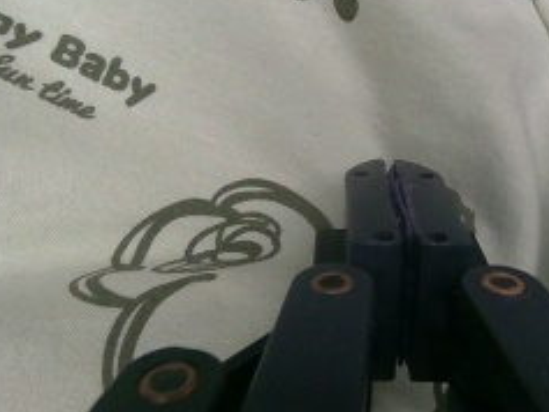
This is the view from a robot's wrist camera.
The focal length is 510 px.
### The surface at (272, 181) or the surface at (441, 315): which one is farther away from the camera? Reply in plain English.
Probably the surface at (272, 181).

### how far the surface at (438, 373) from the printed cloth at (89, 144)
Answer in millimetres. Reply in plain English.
78 mm

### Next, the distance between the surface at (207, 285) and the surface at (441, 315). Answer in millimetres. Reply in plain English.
Close to 48 mm.

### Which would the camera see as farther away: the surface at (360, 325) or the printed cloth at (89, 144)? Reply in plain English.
The more distant is the printed cloth at (89, 144).

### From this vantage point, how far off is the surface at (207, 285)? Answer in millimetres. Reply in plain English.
That's 103 mm.

